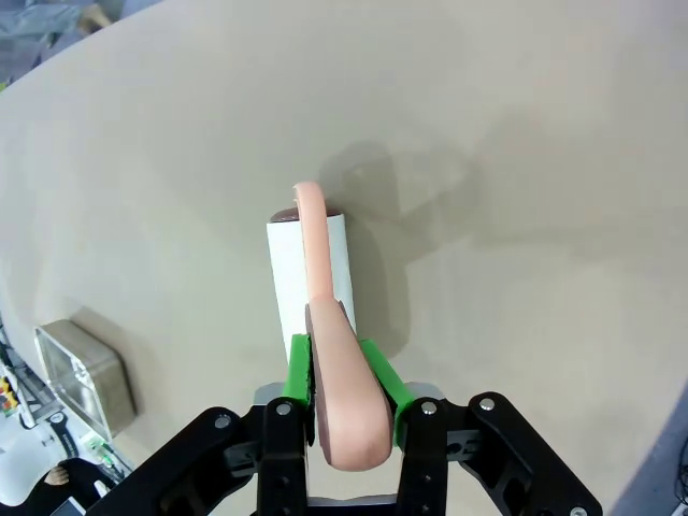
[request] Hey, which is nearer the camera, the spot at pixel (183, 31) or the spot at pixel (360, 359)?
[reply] the spot at pixel (360, 359)
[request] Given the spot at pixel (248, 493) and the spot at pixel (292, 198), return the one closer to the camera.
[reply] the spot at pixel (292, 198)
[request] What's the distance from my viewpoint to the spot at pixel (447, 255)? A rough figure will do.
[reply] about 9 inches
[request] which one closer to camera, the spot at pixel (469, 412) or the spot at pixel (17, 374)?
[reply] the spot at pixel (469, 412)
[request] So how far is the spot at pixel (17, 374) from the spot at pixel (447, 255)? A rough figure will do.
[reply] about 85 inches
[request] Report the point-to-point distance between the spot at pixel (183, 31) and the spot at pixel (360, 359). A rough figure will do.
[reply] about 12 inches
